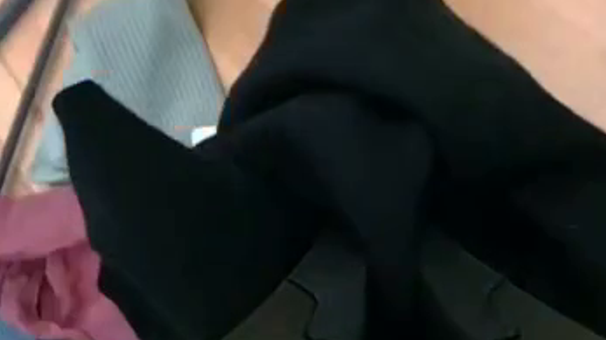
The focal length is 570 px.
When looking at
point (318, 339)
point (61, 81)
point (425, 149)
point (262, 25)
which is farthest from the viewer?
point (61, 81)

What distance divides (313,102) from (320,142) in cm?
1.1

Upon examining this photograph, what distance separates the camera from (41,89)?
0.483 meters

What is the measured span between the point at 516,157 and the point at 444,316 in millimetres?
54

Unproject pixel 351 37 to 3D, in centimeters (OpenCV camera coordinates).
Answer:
(1.1, -2.8, 11.9)

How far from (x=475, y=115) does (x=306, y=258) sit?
4.8 centimetres

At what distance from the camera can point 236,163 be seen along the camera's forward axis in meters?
0.118

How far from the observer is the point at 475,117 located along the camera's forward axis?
109 mm

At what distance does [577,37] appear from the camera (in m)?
0.287

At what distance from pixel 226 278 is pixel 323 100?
1.58 inches

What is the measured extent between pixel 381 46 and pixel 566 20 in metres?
0.219

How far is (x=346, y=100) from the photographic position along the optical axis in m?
0.112

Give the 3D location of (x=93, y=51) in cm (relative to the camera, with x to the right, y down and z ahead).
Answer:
(-14.8, -8.4, 39.8)

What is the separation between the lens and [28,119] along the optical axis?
48.4 centimetres

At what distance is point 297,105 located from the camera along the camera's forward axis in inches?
4.42

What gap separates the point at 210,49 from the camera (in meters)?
0.404

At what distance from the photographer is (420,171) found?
0.103 meters

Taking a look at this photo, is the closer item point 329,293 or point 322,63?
point 329,293

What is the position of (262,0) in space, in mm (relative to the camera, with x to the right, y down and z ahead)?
(-28, -118, 388)

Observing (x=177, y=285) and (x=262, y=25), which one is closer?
(x=177, y=285)

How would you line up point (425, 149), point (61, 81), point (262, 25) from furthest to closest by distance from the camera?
point (61, 81), point (262, 25), point (425, 149)

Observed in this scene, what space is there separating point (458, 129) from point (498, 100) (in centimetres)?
1.2

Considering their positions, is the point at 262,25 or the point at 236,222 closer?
the point at 236,222
